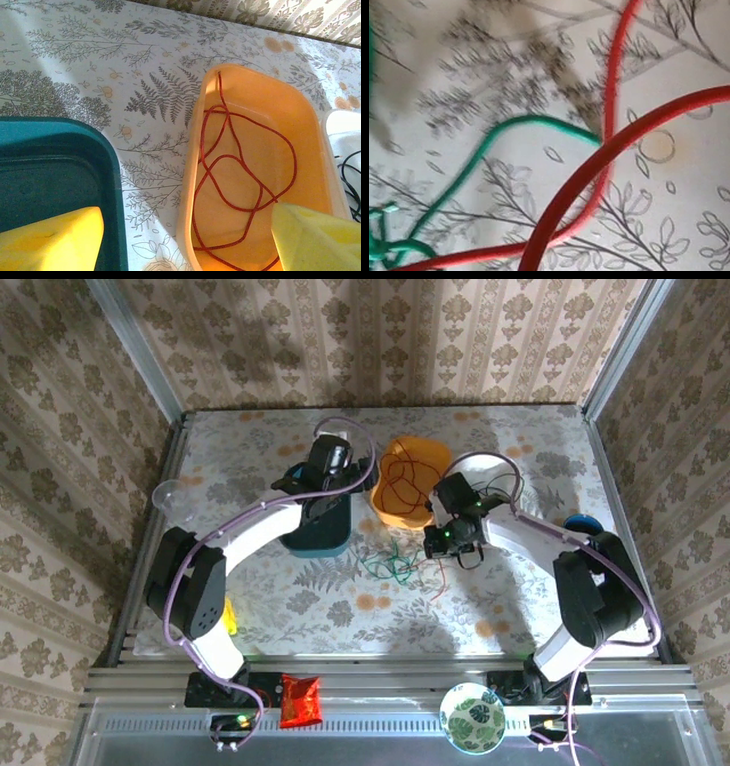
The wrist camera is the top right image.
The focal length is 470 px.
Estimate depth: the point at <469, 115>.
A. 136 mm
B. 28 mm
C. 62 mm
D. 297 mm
A

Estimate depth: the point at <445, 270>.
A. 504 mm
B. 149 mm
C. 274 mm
B

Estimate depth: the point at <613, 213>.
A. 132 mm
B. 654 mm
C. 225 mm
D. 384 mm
A

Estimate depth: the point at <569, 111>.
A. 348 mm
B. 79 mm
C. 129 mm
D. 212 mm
C

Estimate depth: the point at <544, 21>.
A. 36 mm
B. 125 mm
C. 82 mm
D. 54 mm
B

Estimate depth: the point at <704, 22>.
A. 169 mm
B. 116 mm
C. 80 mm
B

